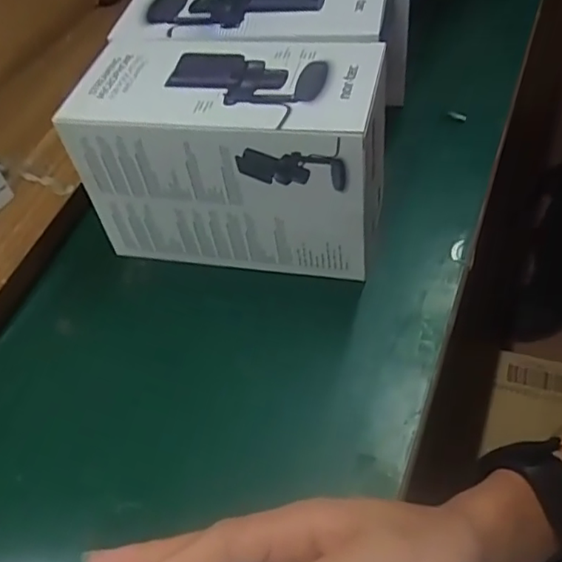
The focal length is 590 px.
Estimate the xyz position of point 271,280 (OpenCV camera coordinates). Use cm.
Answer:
(-0.8, 0.0, 50.8)

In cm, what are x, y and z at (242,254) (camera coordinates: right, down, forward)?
(-3.3, -2.2, 50.2)

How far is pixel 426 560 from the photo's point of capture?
0.794 feet

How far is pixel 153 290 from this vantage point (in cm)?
51.6

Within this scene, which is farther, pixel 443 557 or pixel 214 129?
pixel 214 129

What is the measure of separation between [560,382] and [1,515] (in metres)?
0.831

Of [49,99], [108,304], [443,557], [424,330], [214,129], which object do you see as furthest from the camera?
[49,99]

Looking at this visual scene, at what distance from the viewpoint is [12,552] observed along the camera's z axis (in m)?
0.392

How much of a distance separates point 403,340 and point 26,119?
0.667 m

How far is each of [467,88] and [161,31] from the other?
949 millimetres

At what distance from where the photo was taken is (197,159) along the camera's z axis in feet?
1.410

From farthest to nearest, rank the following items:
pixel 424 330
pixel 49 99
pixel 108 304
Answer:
pixel 49 99
pixel 108 304
pixel 424 330

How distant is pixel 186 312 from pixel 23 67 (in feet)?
1.694

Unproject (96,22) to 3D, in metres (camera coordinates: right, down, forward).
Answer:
(-0.265, -0.371, 0.845)

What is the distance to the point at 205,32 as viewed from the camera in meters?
0.492

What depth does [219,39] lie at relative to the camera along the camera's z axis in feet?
1.573

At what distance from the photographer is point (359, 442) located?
0.403 m

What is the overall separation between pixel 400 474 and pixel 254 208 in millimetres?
218

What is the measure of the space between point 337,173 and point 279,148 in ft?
0.144

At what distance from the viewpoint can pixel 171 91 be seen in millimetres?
439

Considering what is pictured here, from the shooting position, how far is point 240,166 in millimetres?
423

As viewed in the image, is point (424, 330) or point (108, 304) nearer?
point (424, 330)
